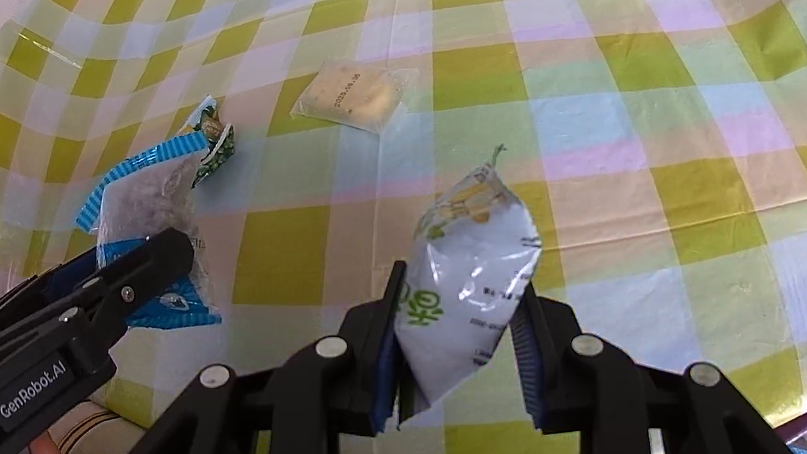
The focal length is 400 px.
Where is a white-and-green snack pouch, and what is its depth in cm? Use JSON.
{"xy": [478, 241], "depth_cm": 9.1}
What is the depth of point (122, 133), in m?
0.28
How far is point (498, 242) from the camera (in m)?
0.09
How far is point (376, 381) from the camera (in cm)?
7.1
